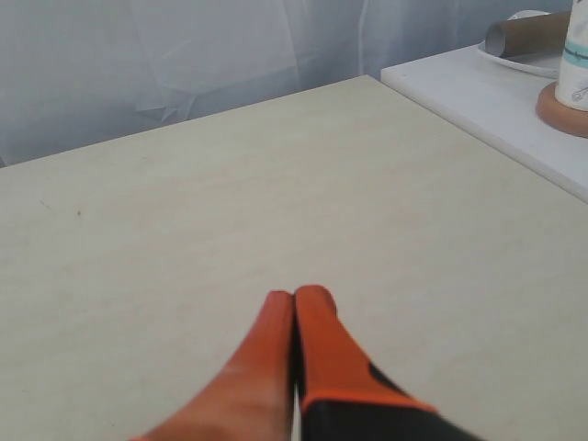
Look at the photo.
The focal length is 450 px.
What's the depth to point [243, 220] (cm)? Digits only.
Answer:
44.9
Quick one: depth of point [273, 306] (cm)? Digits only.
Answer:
10.4
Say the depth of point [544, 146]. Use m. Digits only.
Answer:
0.482
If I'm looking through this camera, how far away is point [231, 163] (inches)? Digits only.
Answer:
21.6
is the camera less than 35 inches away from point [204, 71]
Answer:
yes
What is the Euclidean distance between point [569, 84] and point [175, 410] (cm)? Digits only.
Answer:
49.4
